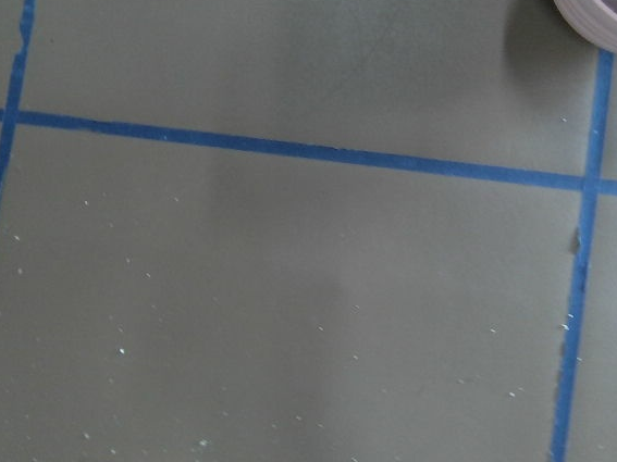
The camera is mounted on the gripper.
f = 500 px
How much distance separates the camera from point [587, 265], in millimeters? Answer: 329 millimeters
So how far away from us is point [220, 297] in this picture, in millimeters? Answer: 340 millimeters
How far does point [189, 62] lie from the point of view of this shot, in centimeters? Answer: 34.9 centimeters
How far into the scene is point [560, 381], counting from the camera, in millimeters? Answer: 326 millimeters
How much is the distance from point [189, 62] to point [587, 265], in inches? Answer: 11.8 inches
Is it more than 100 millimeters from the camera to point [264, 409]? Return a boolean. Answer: True
